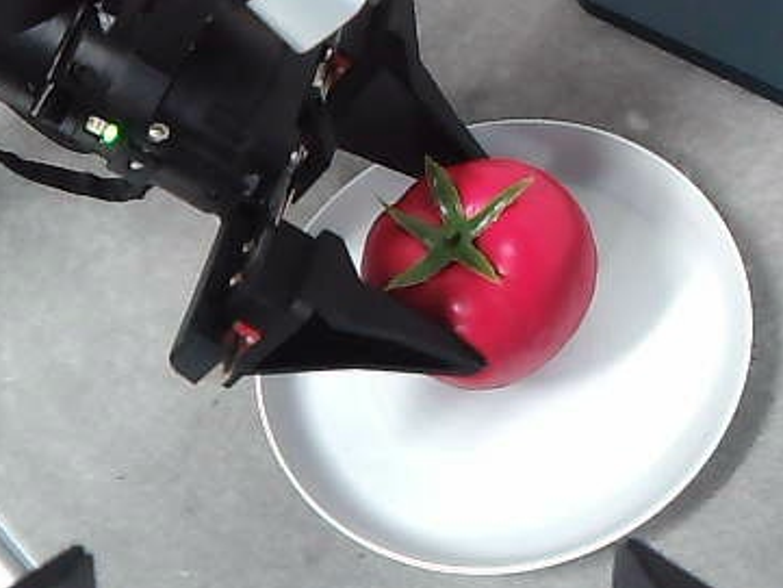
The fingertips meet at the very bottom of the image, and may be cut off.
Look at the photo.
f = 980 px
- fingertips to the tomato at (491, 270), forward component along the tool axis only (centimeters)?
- Roughly 19.3cm
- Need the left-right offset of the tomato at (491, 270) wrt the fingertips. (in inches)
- Right 1.7in
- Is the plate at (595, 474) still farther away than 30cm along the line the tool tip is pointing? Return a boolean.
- False
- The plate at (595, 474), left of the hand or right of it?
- Right
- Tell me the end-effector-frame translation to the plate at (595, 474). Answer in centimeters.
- Right 8.5cm, down 9.6cm, forward 19.9cm
